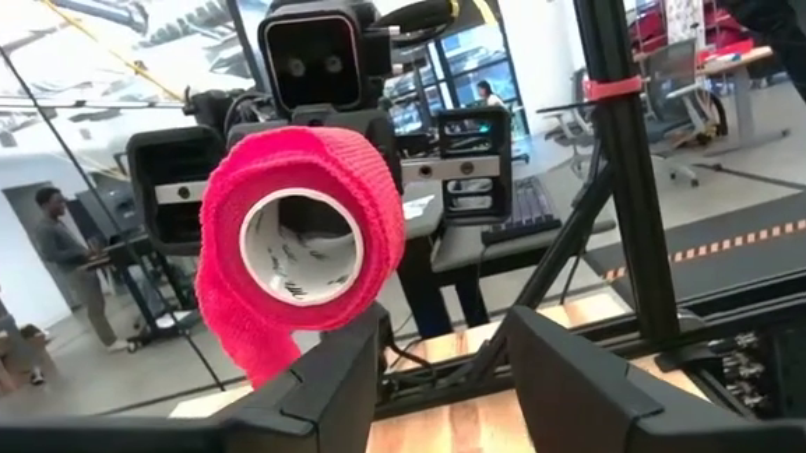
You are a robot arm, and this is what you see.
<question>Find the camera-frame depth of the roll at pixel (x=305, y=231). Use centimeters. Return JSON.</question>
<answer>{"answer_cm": 12.7}</answer>
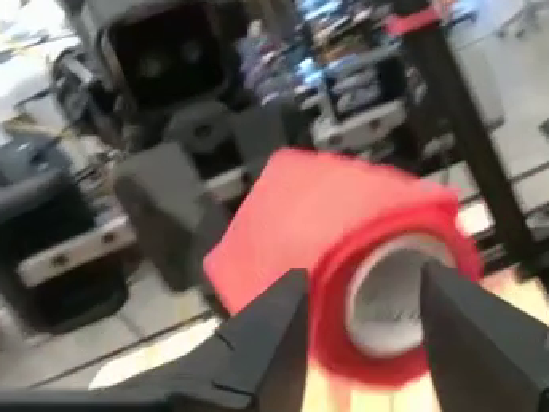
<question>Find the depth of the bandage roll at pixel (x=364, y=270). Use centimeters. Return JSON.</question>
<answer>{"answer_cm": 11.3}</answer>
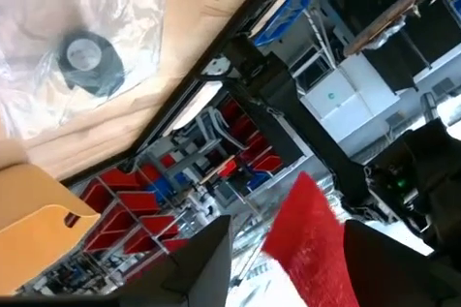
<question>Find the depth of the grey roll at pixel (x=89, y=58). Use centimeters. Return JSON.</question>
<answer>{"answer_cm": 34.5}</answer>
